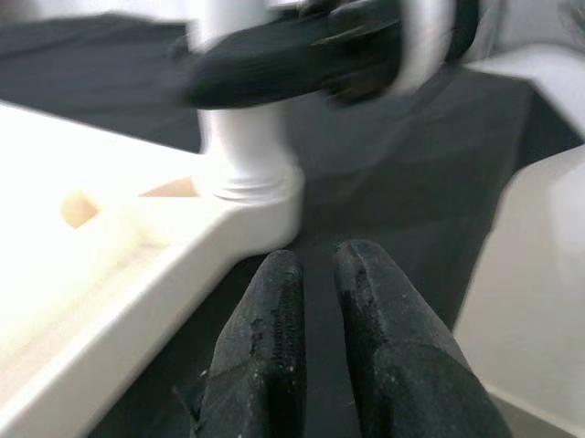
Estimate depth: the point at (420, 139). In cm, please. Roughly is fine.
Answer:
Around 41 centimetres
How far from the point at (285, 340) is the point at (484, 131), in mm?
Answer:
Around 432 millimetres
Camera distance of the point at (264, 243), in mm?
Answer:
Around 216 millimetres
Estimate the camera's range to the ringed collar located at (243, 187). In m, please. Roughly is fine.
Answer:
Around 0.20 metres
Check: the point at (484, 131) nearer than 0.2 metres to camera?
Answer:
Nope
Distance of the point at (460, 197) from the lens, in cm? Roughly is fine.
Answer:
Around 32 centimetres
